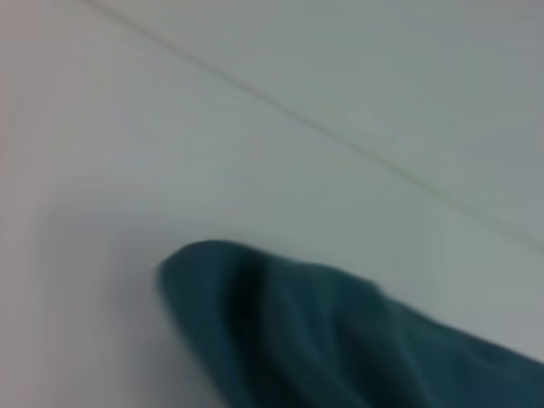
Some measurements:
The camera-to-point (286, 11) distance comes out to 0.375 m.
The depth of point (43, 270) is 0.233 m.
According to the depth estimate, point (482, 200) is 0.381 m from the camera.
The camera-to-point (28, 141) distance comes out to 0.254 m.
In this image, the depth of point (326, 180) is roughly 0.326 m.
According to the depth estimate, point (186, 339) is 0.245 m from the camera.
